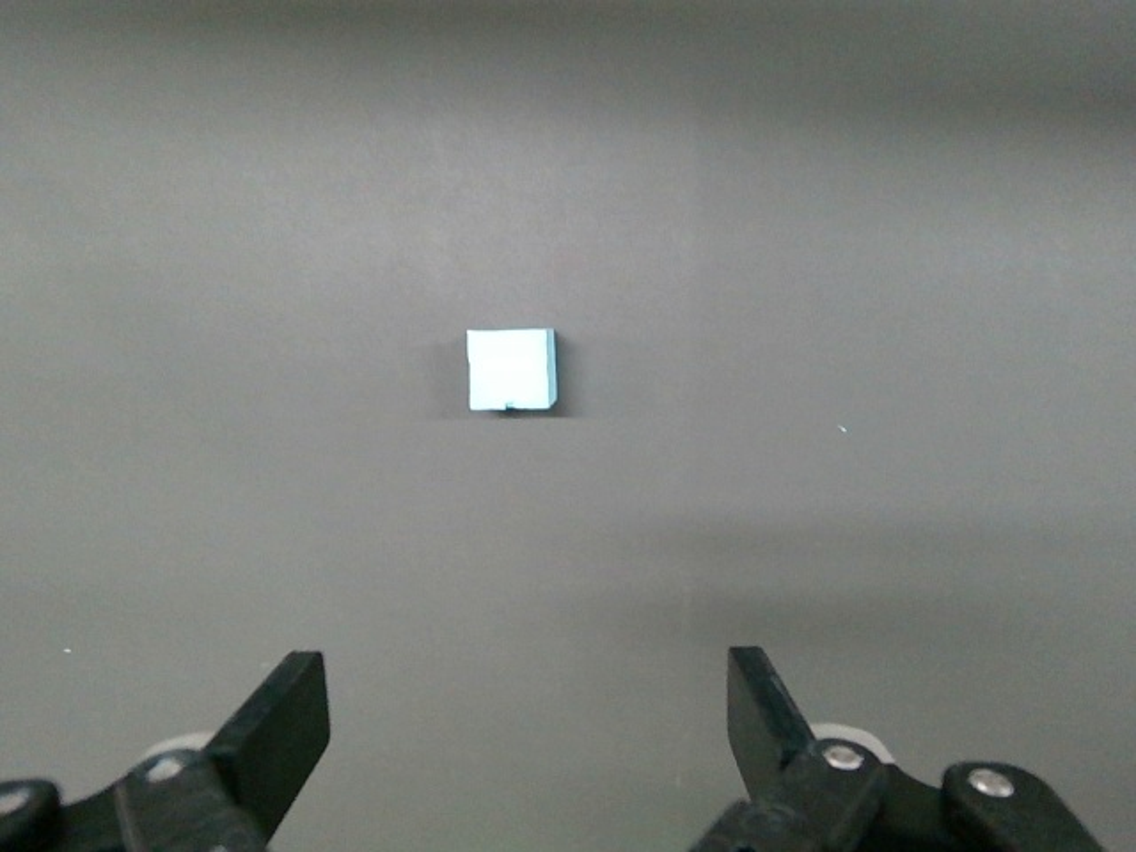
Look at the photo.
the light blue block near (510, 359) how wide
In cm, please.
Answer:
6.6 cm
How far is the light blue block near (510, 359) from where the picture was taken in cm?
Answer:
53.4 cm
